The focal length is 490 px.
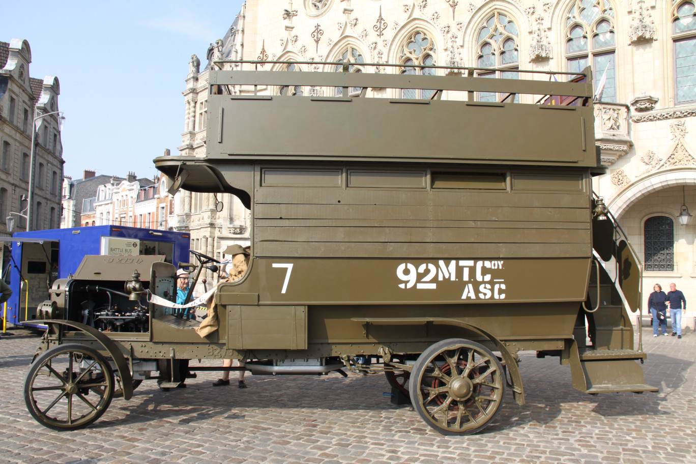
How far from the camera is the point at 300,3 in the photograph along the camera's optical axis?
2073 centimetres

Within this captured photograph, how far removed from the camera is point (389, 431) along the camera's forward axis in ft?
16.6

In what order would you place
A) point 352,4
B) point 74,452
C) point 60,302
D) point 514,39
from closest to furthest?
point 74,452
point 60,302
point 514,39
point 352,4

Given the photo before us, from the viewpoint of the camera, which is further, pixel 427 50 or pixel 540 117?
pixel 427 50

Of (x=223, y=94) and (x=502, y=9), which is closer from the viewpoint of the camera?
(x=223, y=94)

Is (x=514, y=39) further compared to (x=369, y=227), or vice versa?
(x=514, y=39)

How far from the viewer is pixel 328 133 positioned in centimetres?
491

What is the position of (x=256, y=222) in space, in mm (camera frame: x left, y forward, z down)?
(914, 4832, -94)

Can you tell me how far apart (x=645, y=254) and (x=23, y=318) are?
1843 cm

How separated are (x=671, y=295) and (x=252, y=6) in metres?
20.0

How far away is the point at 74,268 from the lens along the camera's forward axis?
12.5 meters

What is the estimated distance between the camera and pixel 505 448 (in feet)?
15.0

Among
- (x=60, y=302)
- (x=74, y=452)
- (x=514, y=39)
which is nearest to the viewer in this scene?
(x=74, y=452)

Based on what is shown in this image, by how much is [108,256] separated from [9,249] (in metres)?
10.7

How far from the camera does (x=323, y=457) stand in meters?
4.34

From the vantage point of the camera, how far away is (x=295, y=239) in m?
4.84

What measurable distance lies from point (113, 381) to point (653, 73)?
16.0 meters

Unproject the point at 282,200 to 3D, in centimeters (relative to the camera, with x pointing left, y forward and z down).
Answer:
(66, 488, -32)

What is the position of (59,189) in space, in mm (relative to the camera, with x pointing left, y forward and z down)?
(25645, 43219, -3780)

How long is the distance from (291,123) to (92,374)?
3.56 m

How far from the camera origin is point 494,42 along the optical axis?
16.8m

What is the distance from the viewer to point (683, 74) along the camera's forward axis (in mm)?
14125

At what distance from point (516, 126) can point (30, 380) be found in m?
5.62
